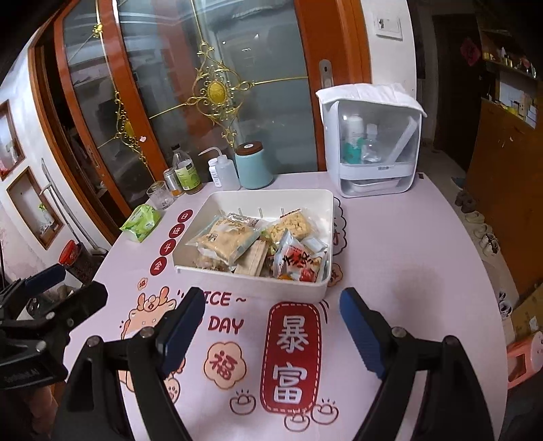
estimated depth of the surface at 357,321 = 0.09 m
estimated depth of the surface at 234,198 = 0.54 m
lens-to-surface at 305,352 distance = 0.30 m
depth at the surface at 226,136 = 0.66 m
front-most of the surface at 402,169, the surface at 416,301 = The surface at 416,301
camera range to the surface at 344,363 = 0.27 m
